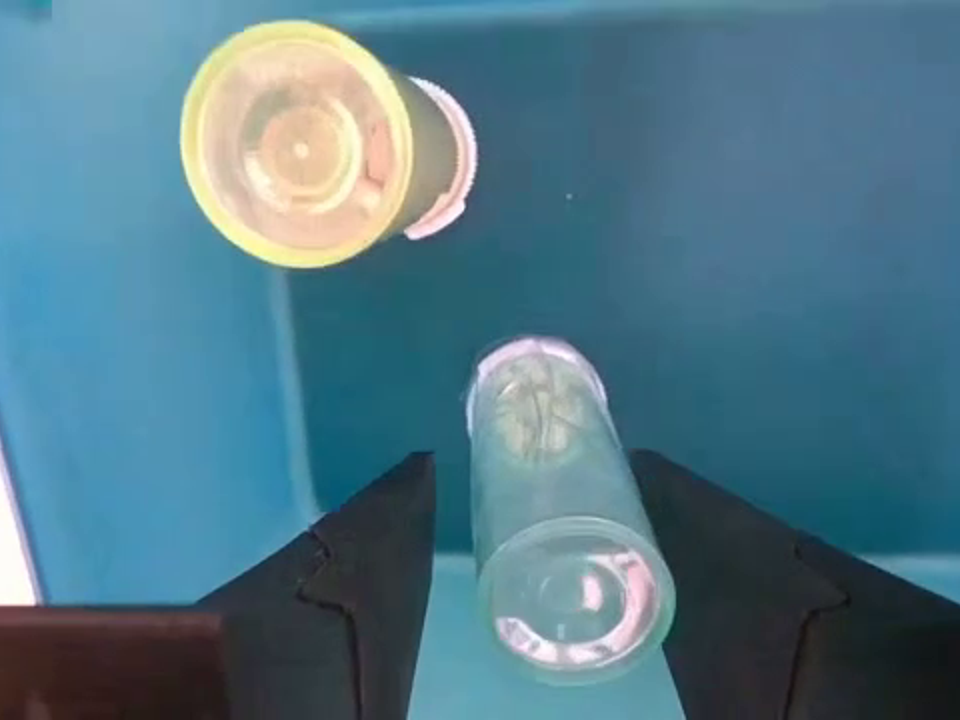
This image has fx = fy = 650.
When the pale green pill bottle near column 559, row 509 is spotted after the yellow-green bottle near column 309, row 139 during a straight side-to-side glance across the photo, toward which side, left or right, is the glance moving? right
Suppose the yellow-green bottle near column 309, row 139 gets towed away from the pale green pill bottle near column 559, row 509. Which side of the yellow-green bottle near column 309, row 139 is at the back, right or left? right
